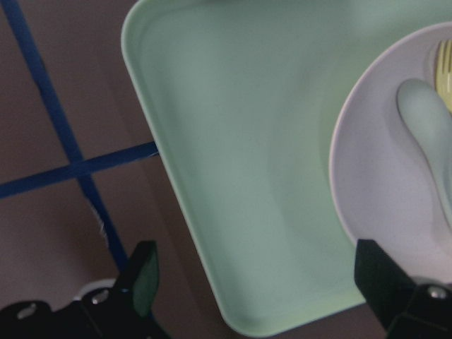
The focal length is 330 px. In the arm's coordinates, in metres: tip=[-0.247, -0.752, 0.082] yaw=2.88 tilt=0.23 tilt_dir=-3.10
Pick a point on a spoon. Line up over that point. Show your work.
Spoon: pixel (424, 113)
Spot straight below the gripper: (226, 209)
Offset right in the picture ≈ 0.141 m
Offset up in the picture ≈ 0.065 m
Picture right, in the arm's axes = (cos(yaw), sin(yaw)) = (cos(2.88), sin(2.88)) = (-0.966, 0.259)
Picture up, in the arm's axes = (-sin(yaw), cos(yaw)) = (-0.259, -0.966)
Move = offset right * picture right + offset up * picture up = 0.141 * (-0.966, 0.259) + 0.065 * (-0.259, -0.966) = (-0.153, -0.026) m
New position = tip + move = (-0.247, -0.752) + (-0.153, -0.026) = (-0.400, -0.778) m
Distance to move = sqrt((-0.153)^2 + (-0.026)^2) = 0.155 m
Lined up before the move (within 0.02 m)? 0.155 >= 0.02, so no
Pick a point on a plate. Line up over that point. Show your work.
Plate: pixel (385, 195)
Spot straight below the gripper: (226, 209)
Offset right in the picture ≈ 0.121 m
Offset up in the picture ≈ 0.003 m
Picture right, in the arm's axes = (cos(yaw), sin(yaw)) = (cos(2.88), sin(2.88)) = (-0.966, 0.259)
Picture up, in the arm's axes = (-sin(yaw), cos(yaw)) = (-0.259, -0.966)
Move = offset right * picture right + offset up * picture up = 0.121 * (-0.966, 0.259) + 0.003 * (-0.259, -0.966) = (-0.118, 0.028) m
New position = tip + move = (-0.247, -0.752) + (-0.118, 0.028) = (-0.365, -0.724) m
Distance to move = sqrt((-0.118)^2 + 0.028^2) = 0.121 m
Lined up before the move (within 0.02 m)? 0.121 >= 0.02, so no
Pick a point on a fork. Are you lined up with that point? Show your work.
Fork: pixel (440, 82)
Spot straight below the gripper: (226, 209)
Offset right in the picture ≈ 0.157 m
Offset up in the picture ≈ 0.087 m
Picture right, in the arm's axes = (cos(yaw), sin(yaw)) = (cos(2.88), sin(2.88)) = (-0.966, 0.259)
Picture up, in the arm's axes = (-sin(yaw), cos(yaw)) = (-0.259, -0.966)
Move = offset right * picture right + offset up * picture up = 0.157 * (-0.966, 0.259) + 0.087 * (-0.259, -0.966) = (-0.174, -0.043) m
New position = tip + move = (-0.247, -0.752) + (-0.174, -0.043) = (-0.421, -0.795) m
Distance to move = sqrt((-0.174)^2 + (-0.043)^2) = 0.179 m
Lined up (within 0.02 m)? 0.179 >= 0.02, so no
